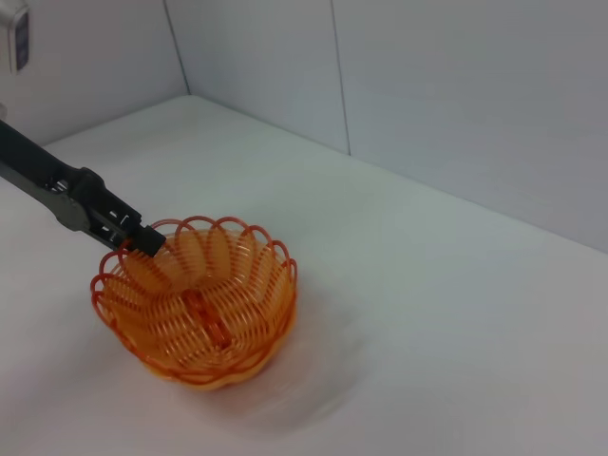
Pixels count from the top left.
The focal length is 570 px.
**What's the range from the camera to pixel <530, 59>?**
Around 40.9 centimeters.

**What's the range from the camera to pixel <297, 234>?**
Around 52.2 centimeters.

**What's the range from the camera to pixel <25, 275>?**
Around 53.0 centimeters.

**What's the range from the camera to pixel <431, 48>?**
Around 47.5 centimeters.

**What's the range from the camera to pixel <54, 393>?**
Around 39.8 centimeters.

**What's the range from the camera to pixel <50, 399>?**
Around 39.4 centimeters.

